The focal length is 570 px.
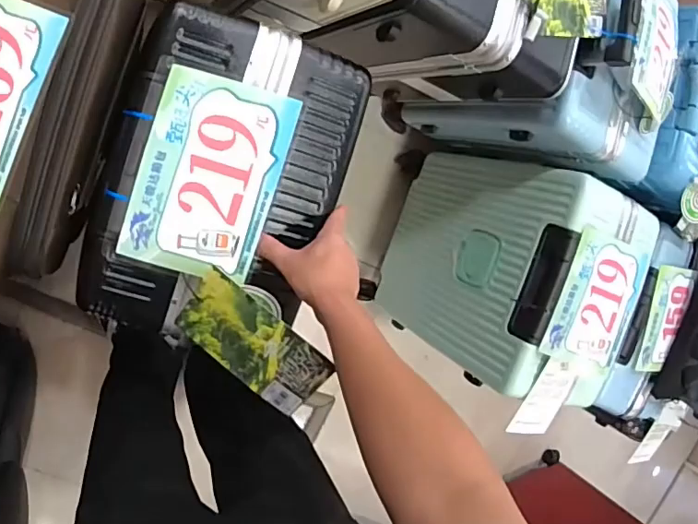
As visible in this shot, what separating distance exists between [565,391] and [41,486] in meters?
1.140

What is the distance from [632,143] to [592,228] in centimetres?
16.4

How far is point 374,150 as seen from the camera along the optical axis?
1.286 m

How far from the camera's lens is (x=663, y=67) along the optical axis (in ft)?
2.502

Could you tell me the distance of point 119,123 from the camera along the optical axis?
592 mm

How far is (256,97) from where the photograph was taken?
549mm

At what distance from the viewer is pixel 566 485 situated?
1.593 m

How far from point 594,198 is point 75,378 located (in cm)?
105.2

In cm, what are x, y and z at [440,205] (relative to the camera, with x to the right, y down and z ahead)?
(18.9, -11.2, 116.1)

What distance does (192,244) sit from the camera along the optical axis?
569mm

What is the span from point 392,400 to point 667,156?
2.420 feet

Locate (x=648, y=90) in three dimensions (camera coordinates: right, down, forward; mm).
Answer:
(464, -234, 743)

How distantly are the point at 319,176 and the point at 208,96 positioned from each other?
164 mm

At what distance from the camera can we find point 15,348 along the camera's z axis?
1.008 meters

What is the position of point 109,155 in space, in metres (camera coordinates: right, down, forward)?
(-0.272, -0.119, 0.599)

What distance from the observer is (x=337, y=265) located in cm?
57.6

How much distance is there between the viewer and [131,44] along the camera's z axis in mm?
580

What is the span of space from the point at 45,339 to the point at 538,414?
0.965 m
